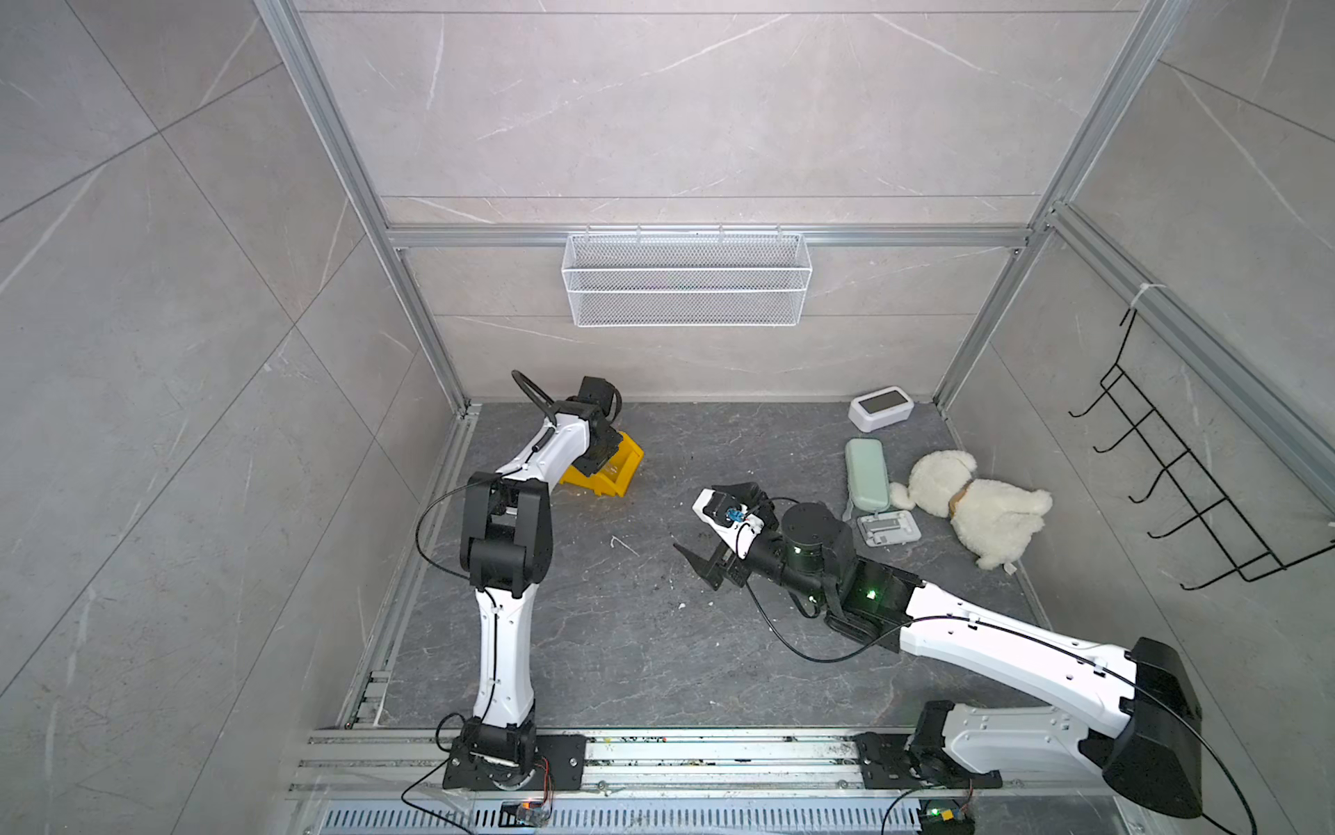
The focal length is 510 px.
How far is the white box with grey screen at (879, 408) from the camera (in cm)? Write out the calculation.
Edge pixels: (848, 418), (910, 397)
Actual span ≈ 15.6 cm
Span in the image = √((910 − 848)² + (418 − 397)²) = 65 px
Distance = focal length × actual span / span in the image = 510 × 15.6 / 65 = 122.4 cm
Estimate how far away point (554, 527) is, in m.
1.01
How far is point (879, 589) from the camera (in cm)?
54.0
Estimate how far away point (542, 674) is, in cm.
83.4
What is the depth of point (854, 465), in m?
1.07
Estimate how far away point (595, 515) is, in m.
1.03
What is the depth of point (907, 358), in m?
1.19
